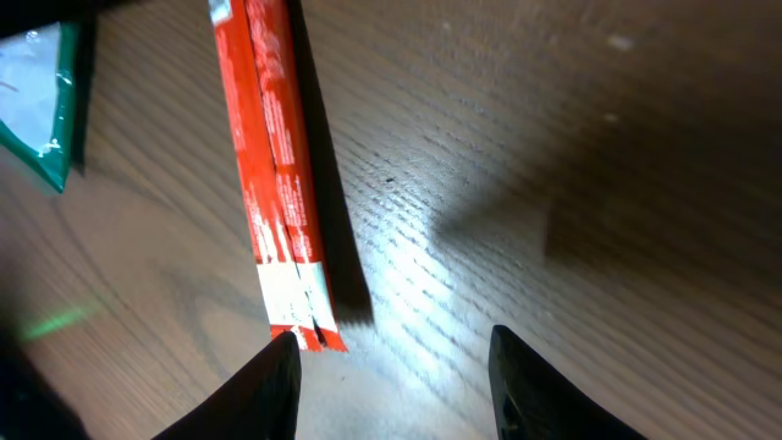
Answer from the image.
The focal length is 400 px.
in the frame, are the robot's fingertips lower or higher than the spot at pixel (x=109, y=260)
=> In the frame, the robot's fingertips appear lower than the spot at pixel (x=109, y=260).
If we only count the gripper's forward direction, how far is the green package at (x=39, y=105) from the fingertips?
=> 10.6 centimetres ahead.
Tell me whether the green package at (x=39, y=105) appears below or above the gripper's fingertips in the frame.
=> In the frame, the green package at (x=39, y=105) is above the gripper's fingertips.
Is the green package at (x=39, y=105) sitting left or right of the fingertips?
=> That's left.
